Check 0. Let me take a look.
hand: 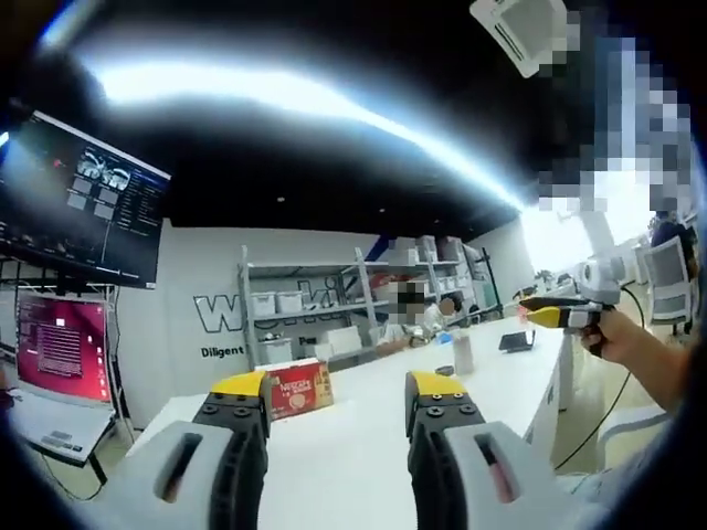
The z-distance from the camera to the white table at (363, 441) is 1.4 feet.
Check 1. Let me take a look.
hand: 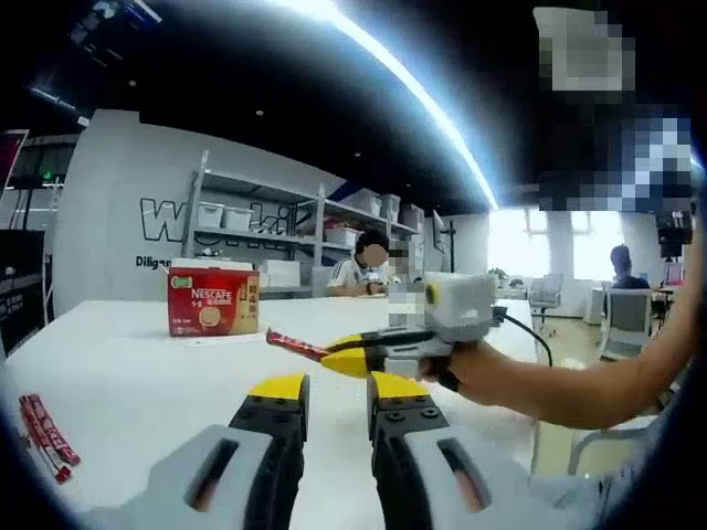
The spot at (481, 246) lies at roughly 17.2 feet from the camera.
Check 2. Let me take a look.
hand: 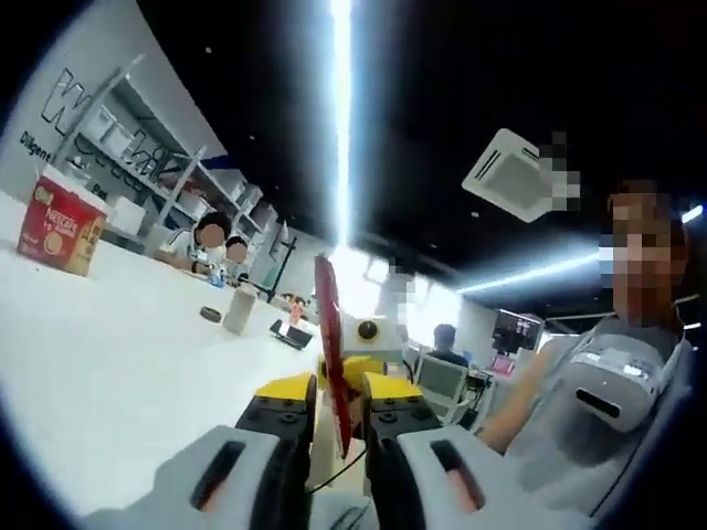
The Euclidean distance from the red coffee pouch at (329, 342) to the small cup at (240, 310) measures 2.2 feet.
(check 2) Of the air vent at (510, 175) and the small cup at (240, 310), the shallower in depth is the small cup.
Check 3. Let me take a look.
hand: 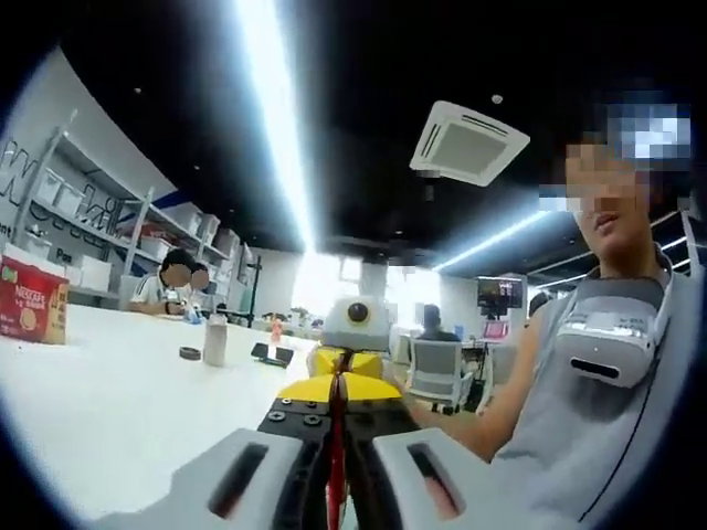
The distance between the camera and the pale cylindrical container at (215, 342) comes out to 2.1 feet.
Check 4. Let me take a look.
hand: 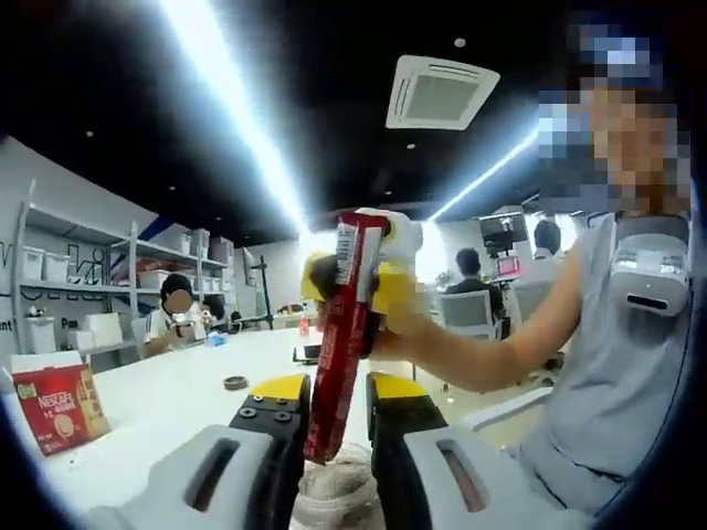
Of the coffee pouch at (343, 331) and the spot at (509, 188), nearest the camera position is the coffee pouch at (343, 331).
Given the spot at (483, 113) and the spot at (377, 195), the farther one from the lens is the spot at (377, 195).
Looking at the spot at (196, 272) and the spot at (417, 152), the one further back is the spot at (196, 272).
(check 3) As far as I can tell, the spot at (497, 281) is 7.9 feet from the camera.
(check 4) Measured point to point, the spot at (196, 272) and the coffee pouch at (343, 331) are 13.3 feet apart.
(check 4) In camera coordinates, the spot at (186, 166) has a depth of 7.1 feet.
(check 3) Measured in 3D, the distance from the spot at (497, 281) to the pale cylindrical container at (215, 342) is 9.4 feet.
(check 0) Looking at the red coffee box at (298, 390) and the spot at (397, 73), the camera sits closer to the red coffee box at (298, 390).
